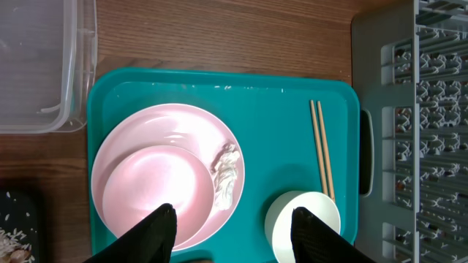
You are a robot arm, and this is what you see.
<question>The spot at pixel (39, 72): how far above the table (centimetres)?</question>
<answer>Its height is 0.0 centimetres.</answer>
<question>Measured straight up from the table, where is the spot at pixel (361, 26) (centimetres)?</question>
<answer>Its height is 1.9 centimetres.</answer>
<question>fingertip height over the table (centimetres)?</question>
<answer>The tips are 23.4 centimetres up.</answer>
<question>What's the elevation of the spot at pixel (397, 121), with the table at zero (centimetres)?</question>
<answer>Its height is 7.2 centimetres.</answer>
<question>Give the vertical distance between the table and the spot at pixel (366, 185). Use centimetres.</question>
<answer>It's 2.3 centimetres up.</answer>
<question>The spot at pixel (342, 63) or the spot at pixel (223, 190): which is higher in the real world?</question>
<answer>It's the spot at pixel (223, 190).</answer>
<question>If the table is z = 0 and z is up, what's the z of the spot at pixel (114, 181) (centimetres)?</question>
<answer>It's 1.8 centimetres up.</answer>
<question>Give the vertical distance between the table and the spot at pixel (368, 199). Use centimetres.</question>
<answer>It's 2.6 centimetres up.</answer>
